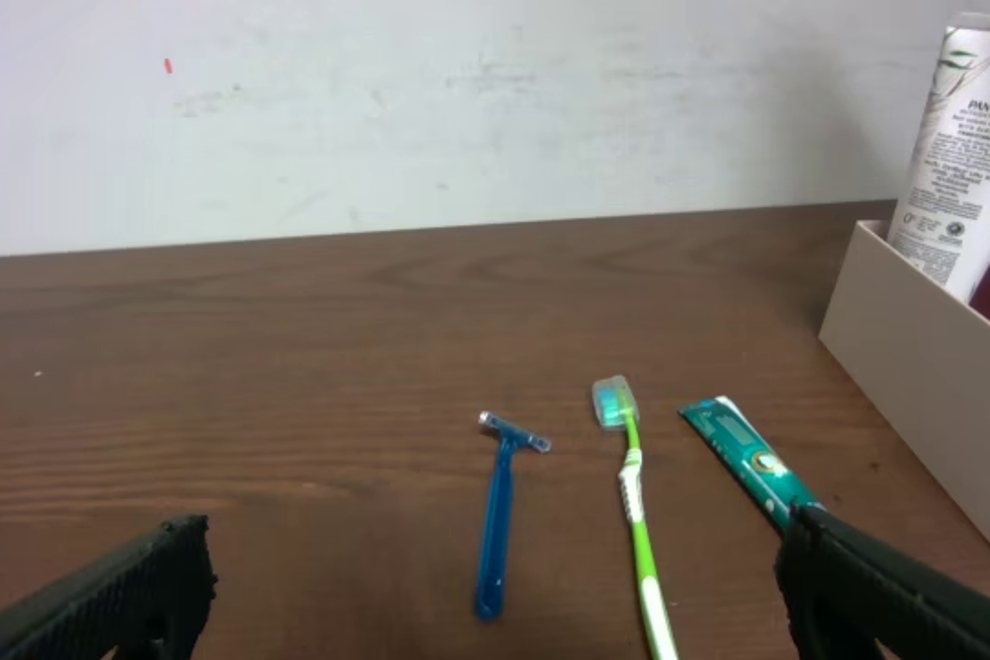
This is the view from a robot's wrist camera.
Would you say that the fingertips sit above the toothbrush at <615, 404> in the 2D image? No.
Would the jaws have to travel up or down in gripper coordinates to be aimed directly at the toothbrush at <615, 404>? For pointing at the toothbrush at <615, 404>, the required vertical shift in the end effector's frame is down.
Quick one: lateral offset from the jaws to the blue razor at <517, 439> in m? I'd say 0.021 m to the right.
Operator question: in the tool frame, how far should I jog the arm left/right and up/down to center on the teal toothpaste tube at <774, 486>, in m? Go 0.147 m to the right and 0.128 m down.
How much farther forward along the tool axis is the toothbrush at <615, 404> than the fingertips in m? 0.233 m or so.
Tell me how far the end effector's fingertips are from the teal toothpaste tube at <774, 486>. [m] About 0.254 m straight-line.
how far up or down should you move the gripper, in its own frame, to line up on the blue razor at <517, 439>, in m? The up/down move of the end effector in its own frame that lines it up with the blue razor at <517, 439> is 0.138 m down.
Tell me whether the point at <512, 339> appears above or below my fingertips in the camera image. In the camera image, the point at <512, 339> is above the fingertips.
